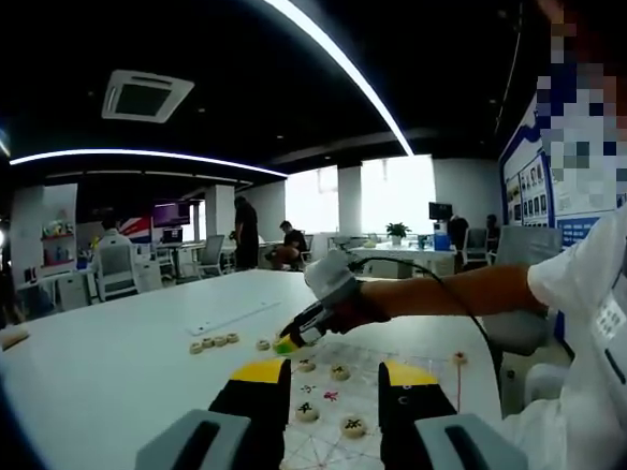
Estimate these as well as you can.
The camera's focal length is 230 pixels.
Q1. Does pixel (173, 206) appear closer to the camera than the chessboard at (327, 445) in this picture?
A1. no

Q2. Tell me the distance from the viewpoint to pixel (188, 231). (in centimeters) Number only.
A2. 619.7

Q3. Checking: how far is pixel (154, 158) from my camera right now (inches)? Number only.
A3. 148.7

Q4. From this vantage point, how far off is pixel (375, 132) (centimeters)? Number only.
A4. 393.3

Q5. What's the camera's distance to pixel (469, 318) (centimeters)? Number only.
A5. 42.8

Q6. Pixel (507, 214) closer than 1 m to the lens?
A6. no

